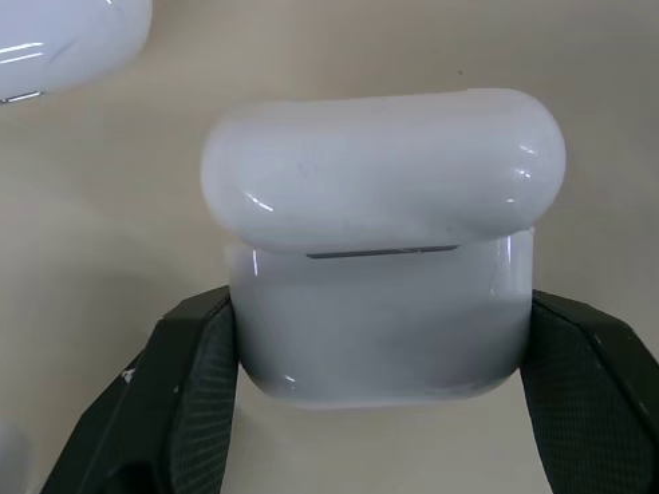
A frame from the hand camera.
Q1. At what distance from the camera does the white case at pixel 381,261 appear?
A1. Around 8.0 cm.

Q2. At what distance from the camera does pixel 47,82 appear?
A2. Around 9.1 cm.

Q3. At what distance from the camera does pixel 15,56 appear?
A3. Around 8.8 cm.

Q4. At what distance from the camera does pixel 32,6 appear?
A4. Around 8.7 cm.

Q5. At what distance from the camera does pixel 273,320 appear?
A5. Around 8.4 cm.

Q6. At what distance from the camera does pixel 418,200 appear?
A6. Around 6.8 cm.

